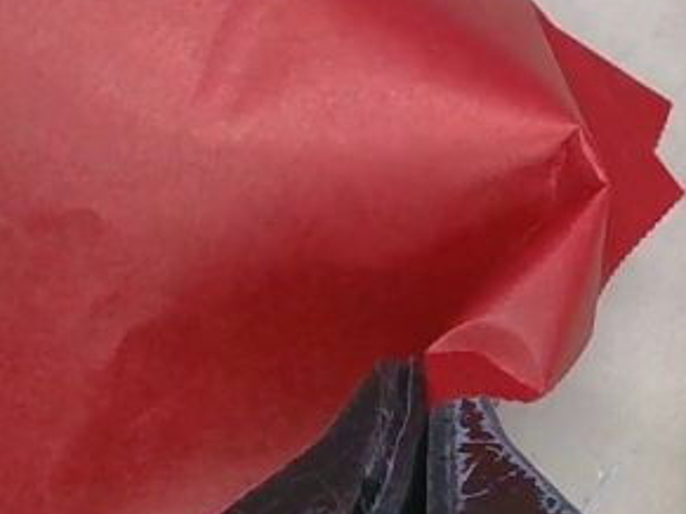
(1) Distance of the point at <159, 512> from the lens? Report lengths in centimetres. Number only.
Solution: 24.7
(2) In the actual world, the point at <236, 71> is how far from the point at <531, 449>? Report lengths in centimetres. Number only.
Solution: 14.6
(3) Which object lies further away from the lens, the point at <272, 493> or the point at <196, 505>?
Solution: point at <196, 505>
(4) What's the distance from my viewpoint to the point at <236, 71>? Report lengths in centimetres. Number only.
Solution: 22.1
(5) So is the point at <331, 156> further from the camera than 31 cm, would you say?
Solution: No.
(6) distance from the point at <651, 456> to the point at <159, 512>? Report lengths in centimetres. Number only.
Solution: 14.9
